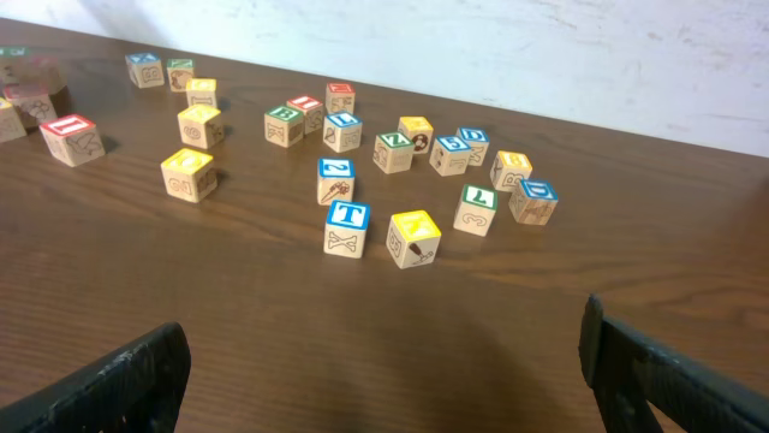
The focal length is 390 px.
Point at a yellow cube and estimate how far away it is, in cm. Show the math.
Pixel: (412, 233)
Edge pixels: (408, 211), (418, 265)
Size in pixels = sqrt((418 - 408)^2 + (265 - 211)^2) = 55 px
True size: about 4.1 cm
Depth = focal length * true size / size in pixels = 390 * 4.1 / 55 = 29.1 cm
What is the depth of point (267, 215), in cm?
32.3
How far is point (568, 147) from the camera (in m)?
0.50
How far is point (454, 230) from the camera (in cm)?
34.0
